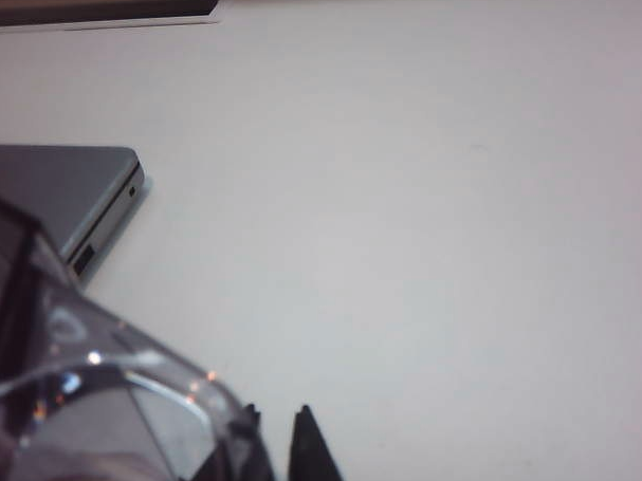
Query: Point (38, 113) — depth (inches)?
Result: That's 13 inches.
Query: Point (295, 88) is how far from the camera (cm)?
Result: It's 31 centimetres away.
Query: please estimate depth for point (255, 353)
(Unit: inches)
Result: Roughly 7 inches.
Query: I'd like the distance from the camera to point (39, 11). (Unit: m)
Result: 0.48 metres from the camera.
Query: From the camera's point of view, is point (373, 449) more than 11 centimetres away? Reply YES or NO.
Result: YES
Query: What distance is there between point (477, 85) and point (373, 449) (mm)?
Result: Close to 230 millimetres.
